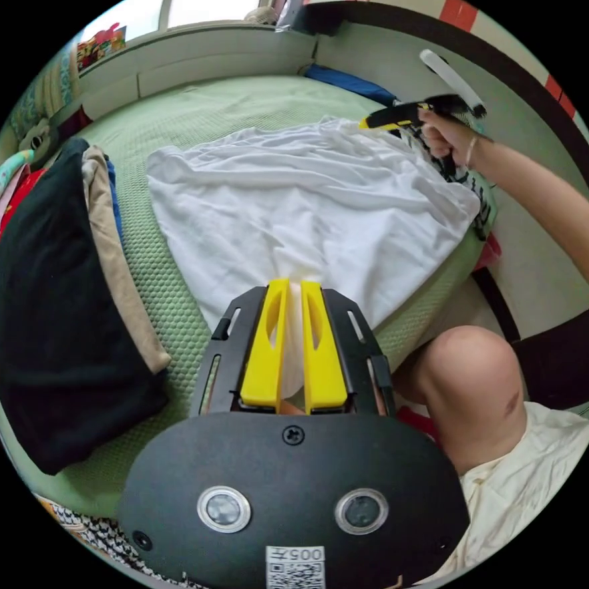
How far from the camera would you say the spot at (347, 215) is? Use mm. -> Around 225mm.
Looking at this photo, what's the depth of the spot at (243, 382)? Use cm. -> Its depth is about 6.8cm.
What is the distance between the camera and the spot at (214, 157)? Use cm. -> Depth: 21.4cm.
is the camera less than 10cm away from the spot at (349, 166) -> no
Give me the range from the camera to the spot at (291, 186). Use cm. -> Depth: 22.7cm.
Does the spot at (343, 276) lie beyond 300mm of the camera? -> no
